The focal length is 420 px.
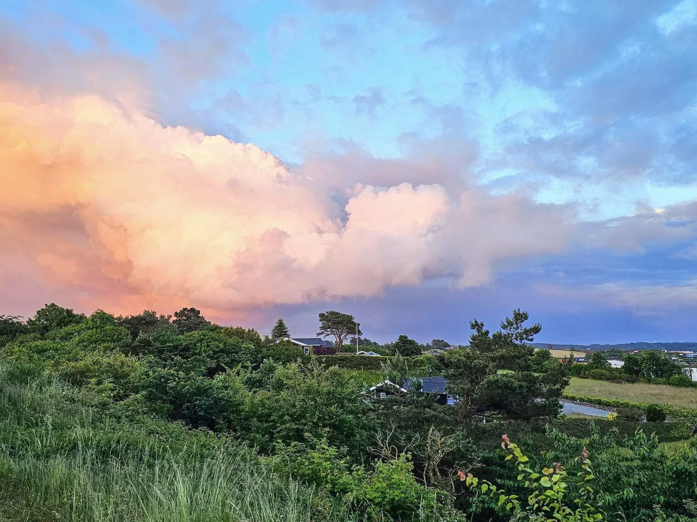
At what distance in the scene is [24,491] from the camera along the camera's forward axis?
4131 millimetres

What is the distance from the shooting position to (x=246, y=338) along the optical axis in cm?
2944

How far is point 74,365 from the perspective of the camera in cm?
1293

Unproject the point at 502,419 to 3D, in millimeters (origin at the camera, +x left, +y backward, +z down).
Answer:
(-5142, -14066, 5338)

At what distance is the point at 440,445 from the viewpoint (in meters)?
9.66

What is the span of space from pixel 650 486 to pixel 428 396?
7656 mm

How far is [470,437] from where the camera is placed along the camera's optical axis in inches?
497

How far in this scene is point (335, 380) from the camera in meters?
12.7

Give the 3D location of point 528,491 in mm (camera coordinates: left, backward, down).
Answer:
(-4343, -10170, 5607)

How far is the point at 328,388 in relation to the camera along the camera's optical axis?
11499 millimetres

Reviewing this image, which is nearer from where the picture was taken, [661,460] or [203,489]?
[203,489]

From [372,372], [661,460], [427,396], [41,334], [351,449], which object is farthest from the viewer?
[372,372]

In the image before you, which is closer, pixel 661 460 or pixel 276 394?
pixel 661 460

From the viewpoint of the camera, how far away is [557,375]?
14151 mm

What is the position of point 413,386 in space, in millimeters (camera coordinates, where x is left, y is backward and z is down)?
(-2249, -14572, 4368)

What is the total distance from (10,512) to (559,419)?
50.0ft

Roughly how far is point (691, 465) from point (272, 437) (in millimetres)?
8576

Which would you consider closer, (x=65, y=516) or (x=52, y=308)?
(x=65, y=516)

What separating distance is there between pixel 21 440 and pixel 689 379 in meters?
49.6

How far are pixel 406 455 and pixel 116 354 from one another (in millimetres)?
13242

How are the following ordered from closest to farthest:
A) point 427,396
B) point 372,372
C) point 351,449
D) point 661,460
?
point 661,460
point 351,449
point 427,396
point 372,372

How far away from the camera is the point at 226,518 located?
3.53 metres

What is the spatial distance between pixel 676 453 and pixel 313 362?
990 centimetres
